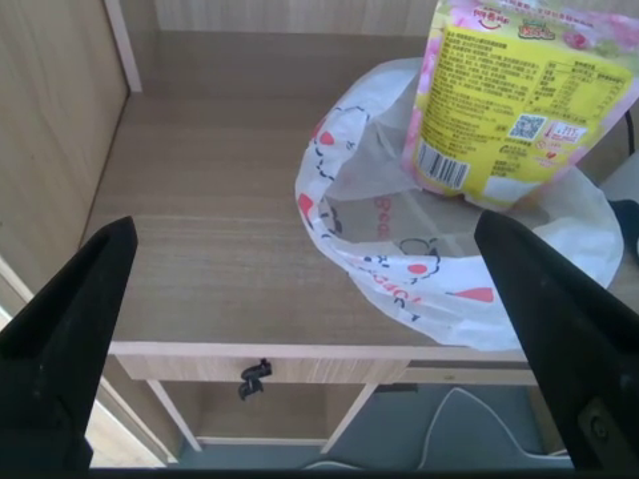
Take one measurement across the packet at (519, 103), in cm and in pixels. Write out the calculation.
Physical span ≈ 16.3 cm
Opposite edges: (420, 82), (613, 124)
Apparent span = √((613 − 420)² + (124 − 82)²) = 198 px
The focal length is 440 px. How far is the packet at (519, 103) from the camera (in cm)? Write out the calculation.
Distance = focal length × physical span / apparent span = 440 × 16.3 / 198 = 36.2 cm
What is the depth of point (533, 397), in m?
1.060
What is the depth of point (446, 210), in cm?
44.5
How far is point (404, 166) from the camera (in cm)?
47.3
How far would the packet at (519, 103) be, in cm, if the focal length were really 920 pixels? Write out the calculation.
Distance = focal length × physical span / apparent span = 920 × 16.3 / 198 = 75.7 cm
